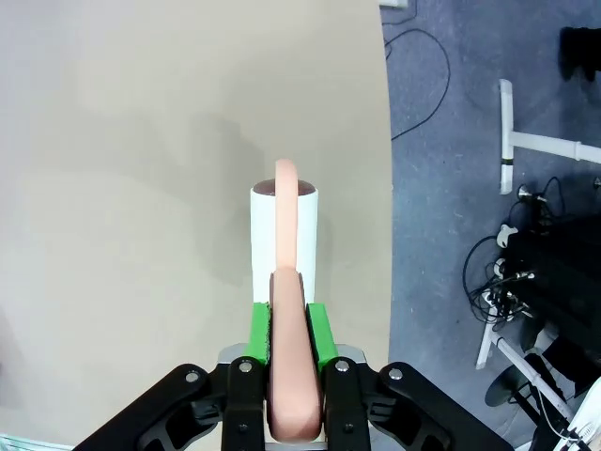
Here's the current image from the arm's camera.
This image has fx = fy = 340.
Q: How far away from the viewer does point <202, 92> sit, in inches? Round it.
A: about 10 in
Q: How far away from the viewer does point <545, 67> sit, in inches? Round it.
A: about 41 in
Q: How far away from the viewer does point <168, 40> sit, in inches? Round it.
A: about 9 in
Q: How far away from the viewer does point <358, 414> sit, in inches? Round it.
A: about 3 in
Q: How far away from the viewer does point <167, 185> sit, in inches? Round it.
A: about 10 in
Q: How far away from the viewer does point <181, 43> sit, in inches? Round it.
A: about 9 in
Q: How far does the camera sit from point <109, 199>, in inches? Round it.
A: about 10 in
